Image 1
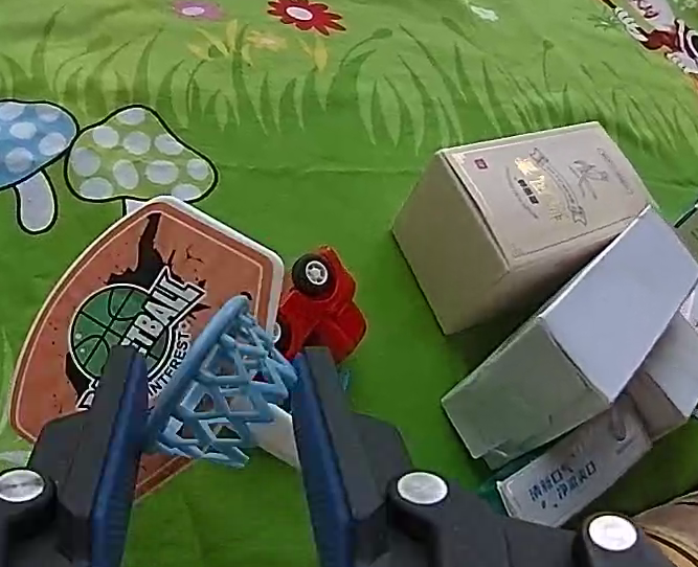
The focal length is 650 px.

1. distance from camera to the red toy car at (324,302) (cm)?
20.0 centimetres.
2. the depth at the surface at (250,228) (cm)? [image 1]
24.2 centimetres.
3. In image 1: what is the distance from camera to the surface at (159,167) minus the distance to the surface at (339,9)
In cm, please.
-9.3 centimetres.
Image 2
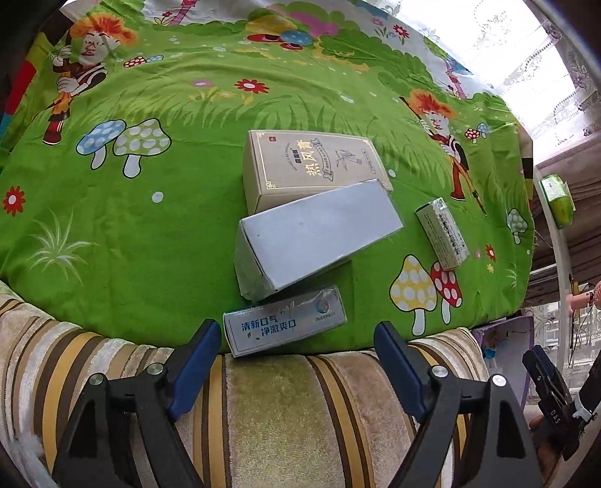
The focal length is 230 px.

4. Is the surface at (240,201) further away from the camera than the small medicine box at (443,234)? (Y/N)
N.
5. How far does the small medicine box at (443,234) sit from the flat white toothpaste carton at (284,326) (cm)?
18.5 centimetres.
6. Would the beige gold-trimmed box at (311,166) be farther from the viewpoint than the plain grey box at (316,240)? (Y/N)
Y.
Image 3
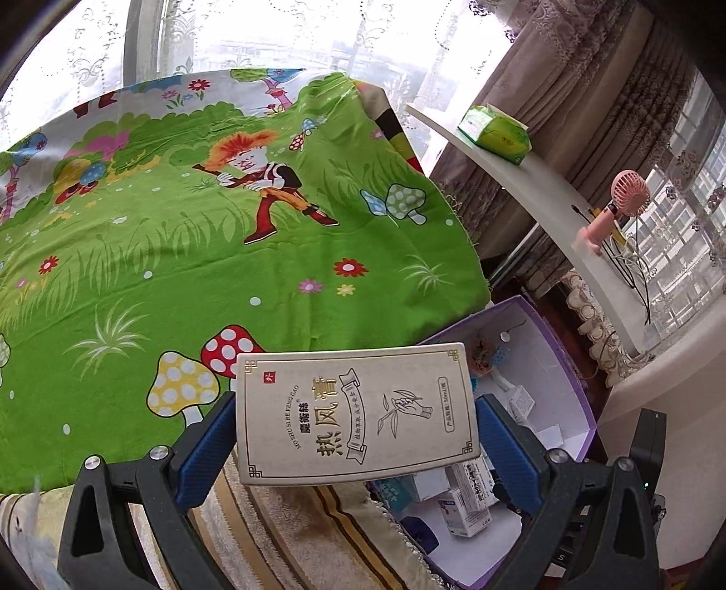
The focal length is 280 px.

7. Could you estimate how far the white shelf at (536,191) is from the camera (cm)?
41.7 centimetres.
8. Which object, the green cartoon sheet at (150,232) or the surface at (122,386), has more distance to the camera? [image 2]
The green cartoon sheet at (150,232).
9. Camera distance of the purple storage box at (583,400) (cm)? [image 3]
29.0 centimetres.
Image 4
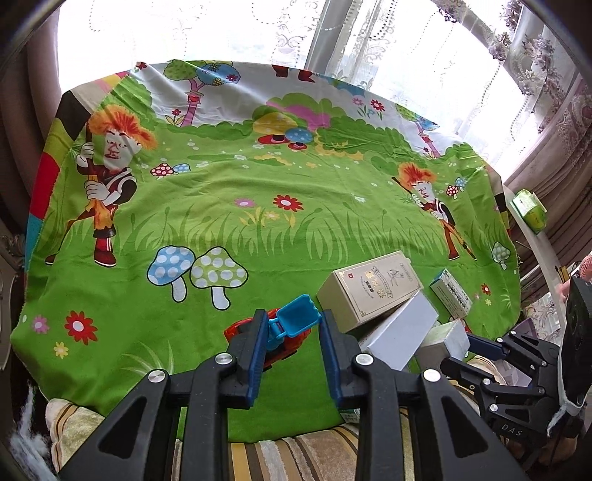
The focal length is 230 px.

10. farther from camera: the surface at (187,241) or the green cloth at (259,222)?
The green cloth at (259,222).
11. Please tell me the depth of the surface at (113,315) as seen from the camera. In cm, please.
15.6 centimetres.
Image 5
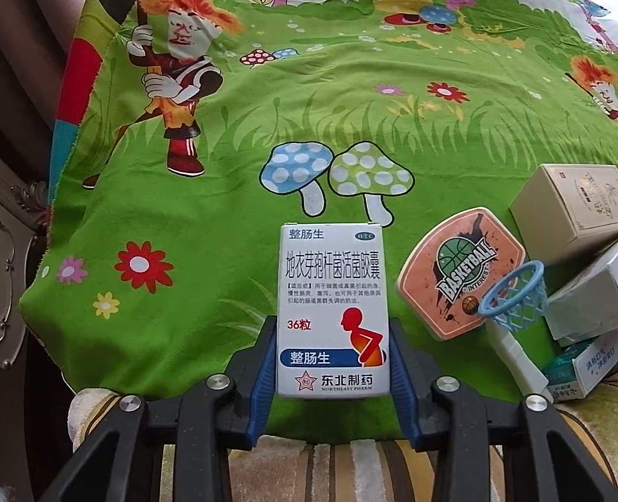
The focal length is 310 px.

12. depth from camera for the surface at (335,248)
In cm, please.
11.6 centimetres.
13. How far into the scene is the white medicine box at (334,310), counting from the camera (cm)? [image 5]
10.7 centimetres.
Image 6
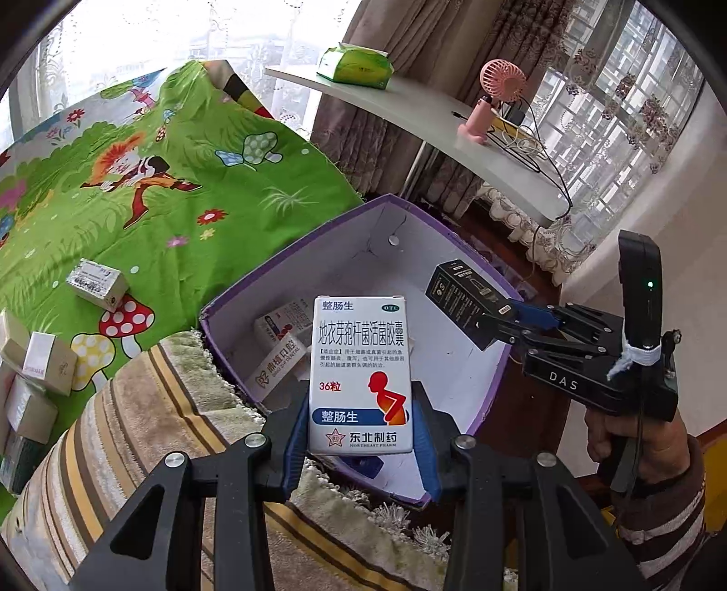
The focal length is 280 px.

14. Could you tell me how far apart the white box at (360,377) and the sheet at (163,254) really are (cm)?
25.3 centimetres.
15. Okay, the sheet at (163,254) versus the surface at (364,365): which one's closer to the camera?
The surface at (364,365).
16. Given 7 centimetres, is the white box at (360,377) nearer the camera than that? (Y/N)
N.
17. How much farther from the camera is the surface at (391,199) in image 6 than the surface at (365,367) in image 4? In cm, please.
29.8 centimetres.
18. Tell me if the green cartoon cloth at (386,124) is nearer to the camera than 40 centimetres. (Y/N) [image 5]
Y.
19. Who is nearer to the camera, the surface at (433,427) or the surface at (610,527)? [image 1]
The surface at (610,527).
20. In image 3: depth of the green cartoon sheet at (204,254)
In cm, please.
25.8 centimetres.
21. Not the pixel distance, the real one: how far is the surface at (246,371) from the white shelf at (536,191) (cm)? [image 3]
55.8 centimetres.
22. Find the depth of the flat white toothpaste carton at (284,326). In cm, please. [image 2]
12.3 centimetres.
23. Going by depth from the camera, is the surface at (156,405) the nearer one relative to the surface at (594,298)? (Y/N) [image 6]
Y.
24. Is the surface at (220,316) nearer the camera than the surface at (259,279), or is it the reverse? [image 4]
The surface at (220,316).
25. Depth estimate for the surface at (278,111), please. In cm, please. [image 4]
39.7 centimetres.
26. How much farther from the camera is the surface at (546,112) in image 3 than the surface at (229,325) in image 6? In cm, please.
35.5 centimetres.
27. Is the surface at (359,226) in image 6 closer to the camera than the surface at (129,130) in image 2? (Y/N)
N.
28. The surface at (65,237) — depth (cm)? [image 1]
20.9 centimetres.
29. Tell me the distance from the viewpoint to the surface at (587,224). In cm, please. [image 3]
46.4 centimetres.
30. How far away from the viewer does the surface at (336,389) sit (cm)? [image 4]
6.9 centimetres.
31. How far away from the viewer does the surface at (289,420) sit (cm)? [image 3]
9.5 centimetres.
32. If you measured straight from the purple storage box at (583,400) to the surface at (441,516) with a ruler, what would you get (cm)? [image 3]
25.5 centimetres.
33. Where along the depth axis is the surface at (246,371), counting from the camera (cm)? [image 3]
10.1 centimetres.
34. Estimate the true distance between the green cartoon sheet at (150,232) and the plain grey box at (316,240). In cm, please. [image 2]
12.0 centimetres.
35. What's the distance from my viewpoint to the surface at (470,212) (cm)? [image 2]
27.0 centimetres.
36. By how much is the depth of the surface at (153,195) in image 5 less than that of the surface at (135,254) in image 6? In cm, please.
4.6 centimetres.
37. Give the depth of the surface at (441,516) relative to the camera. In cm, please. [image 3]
26.9 centimetres.
